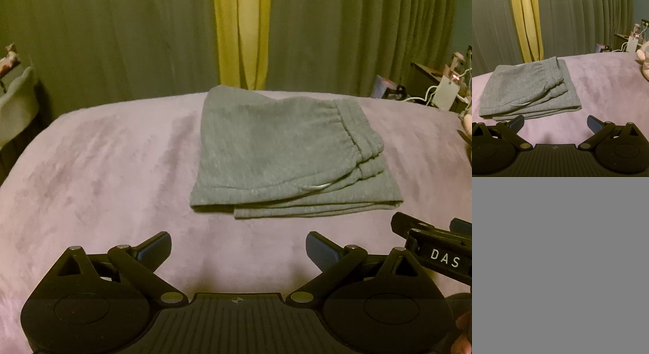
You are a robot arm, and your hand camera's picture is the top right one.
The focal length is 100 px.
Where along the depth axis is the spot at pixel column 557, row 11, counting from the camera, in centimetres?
87 cm.

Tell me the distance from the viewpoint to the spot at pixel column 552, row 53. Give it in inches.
46 in.

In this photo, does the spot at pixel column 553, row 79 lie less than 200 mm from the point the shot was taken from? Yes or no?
No.

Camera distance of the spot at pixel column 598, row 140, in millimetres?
61 mm.

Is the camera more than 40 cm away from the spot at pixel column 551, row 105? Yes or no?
No.

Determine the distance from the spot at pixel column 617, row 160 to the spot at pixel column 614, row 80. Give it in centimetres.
38 cm.

